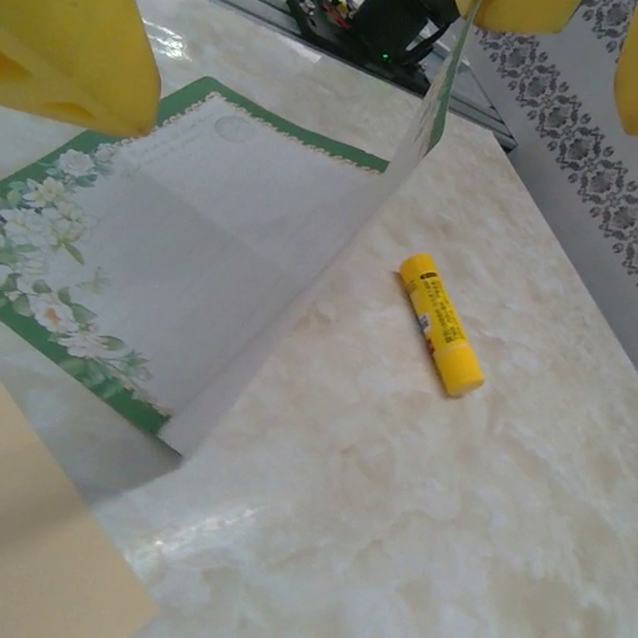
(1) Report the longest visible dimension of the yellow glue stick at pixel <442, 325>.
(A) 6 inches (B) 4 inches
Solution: B
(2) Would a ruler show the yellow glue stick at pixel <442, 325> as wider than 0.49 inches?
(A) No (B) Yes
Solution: B
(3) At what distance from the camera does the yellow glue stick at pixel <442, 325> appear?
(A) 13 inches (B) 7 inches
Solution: A
